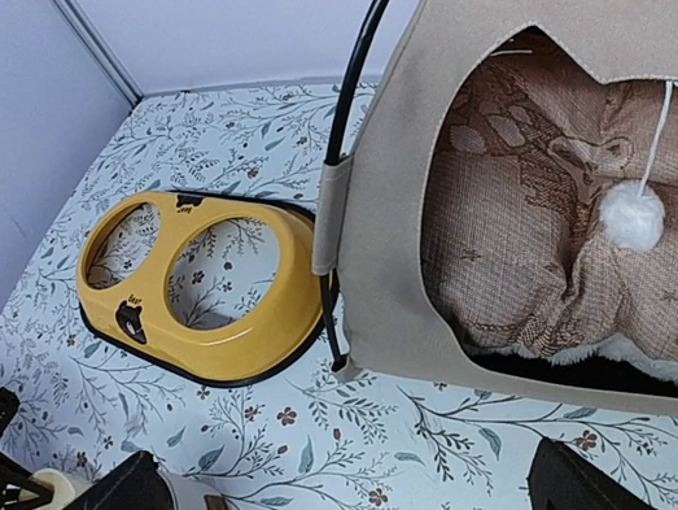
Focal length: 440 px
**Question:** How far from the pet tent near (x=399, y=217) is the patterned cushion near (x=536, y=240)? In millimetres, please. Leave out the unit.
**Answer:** 99

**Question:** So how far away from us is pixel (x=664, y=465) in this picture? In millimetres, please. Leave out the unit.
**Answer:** 240

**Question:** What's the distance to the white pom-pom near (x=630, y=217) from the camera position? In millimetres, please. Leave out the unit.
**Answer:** 212

